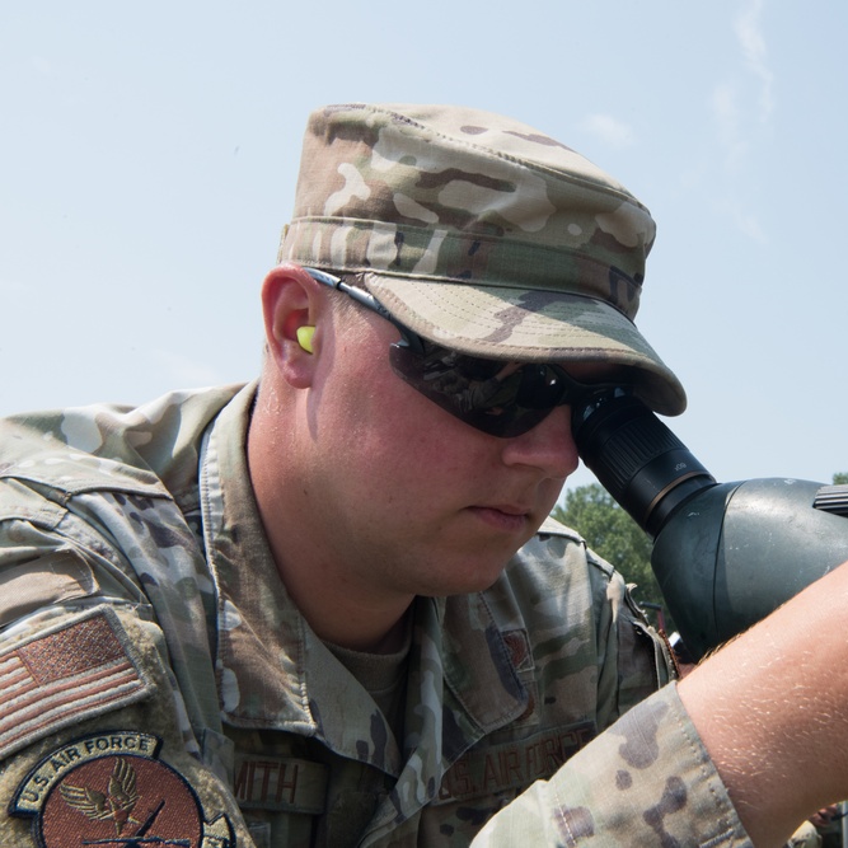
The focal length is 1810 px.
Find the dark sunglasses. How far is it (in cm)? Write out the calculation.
Pixel: (476, 378)
Endpoints: (305, 271), (628, 388)
Apparent span = √((628 − 305)² + (388 − 271)²) = 344 px
True span ≈ 17.4 cm
Distance from the camera = focal length × true span / apparent span = 1810 × 17.4 / 344 = 91.6 cm
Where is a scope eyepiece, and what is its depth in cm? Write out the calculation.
Pixel: (636, 458)
Endpoints: (588, 402), (679, 505)
Apparent span = √((679 − 588)² + (505 − 402)²) = 137 px
True span ≈ 7.1 cm
Distance from the camera = focal length × true span / apparent span = 1810 × 7.1 / 137 = 93.8 cm
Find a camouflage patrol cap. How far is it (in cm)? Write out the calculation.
Pixel: (481, 237)
Endpoints: (305, 149), (683, 389)
Apparent span = √((683 − 305)² + (389 − 149)²) = 448 px
True span ≈ 23.7 cm
Distance from the camera = focal length × true span / apparent span = 1810 × 23.7 / 448 = 95.8 cm
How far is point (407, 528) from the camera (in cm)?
93.7
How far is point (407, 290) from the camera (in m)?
0.93
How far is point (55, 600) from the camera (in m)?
0.84
